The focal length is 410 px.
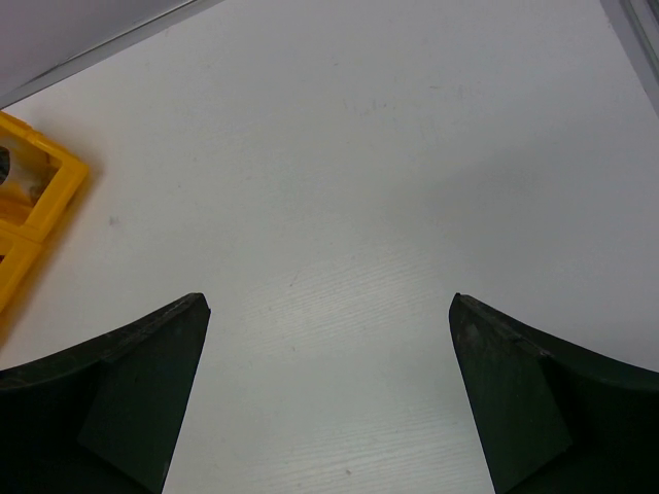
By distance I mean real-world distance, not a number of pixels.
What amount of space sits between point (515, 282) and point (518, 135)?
0.147 metres

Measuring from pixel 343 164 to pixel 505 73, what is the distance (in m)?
0.191

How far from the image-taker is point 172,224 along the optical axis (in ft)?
1.654

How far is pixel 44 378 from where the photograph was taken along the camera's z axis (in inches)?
2.80

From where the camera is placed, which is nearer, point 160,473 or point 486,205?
point 160,473

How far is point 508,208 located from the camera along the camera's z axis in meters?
0.393

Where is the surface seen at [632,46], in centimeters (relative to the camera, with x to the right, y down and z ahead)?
(30.0, -19.4, 39.3)

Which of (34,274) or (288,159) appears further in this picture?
(34,274)

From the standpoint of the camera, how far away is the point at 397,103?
1.462ft

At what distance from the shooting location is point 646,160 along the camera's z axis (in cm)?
36.6

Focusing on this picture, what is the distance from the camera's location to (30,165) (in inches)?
20.05

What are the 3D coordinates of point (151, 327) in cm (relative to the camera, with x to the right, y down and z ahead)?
(-4.6, 2.2, 10.8)

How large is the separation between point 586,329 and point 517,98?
9.20 inches

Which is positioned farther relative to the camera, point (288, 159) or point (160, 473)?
point (288, 159)

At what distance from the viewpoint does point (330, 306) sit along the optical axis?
42.8 centimetres

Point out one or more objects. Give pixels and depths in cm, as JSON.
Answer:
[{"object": "counter", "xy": [350, 185], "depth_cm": 44.5}]

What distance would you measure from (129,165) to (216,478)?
1.320ft

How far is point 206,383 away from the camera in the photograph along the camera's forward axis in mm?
453
